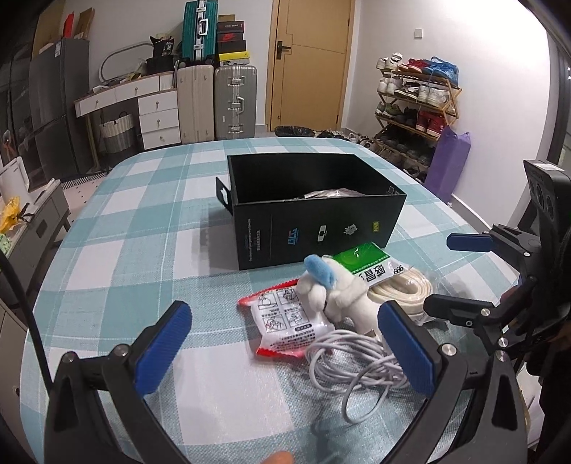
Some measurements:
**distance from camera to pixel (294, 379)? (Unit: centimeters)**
13.4

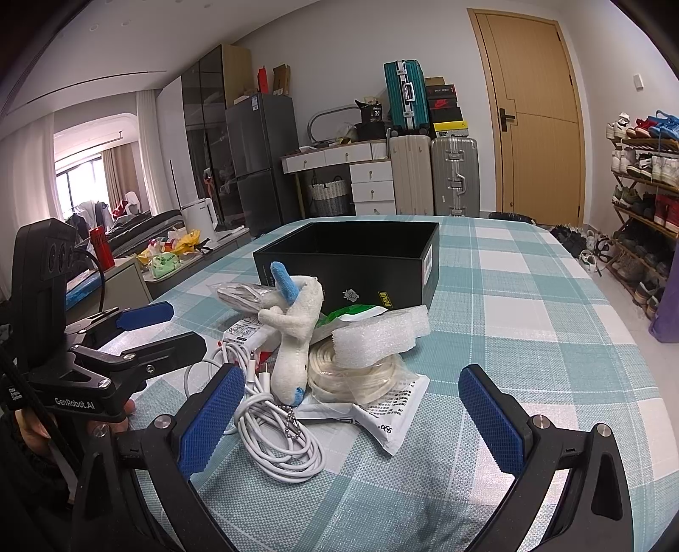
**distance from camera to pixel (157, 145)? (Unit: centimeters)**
238.4

